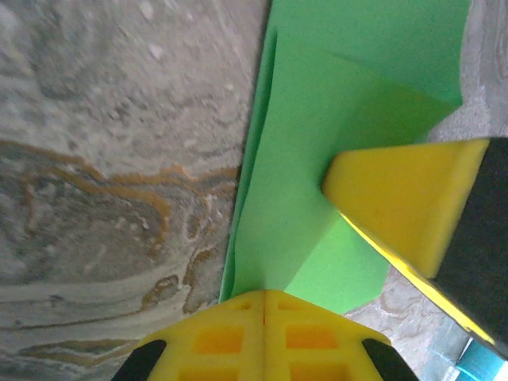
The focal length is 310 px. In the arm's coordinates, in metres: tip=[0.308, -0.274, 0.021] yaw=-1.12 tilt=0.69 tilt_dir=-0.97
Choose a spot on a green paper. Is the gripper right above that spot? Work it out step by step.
Green paper: at (341, 57)
Where the gripper would land: (252, 299)
Error right in the image ≈ 0.030 m
Error up in the image ≈ 0.070 m
Image right, in the arm's axes = (cos(yaw), sin(yaw)) = (cos(-1.12), sin(-1.12)) = (0.436, -0.900)
Image up, in the arm's axes = (-sin(yaw), cos(yaw)) = (0.900, 0.436)
Move = error right * image right + error up * image up = 0.030 * (0.436, -0.900) + 0.070 * (0.900, 0.436) = (0.076, 0.004) m
Goal = tip + move = (0.308, -0.274) + (0.076, 0.004) = (0.384, -0.270) m
Distance to move = sqrt(0.076^2 + 0.004^2) = 0.076 m
Lined up (within 0.02 m)? 0.076 >= 0.02, so no
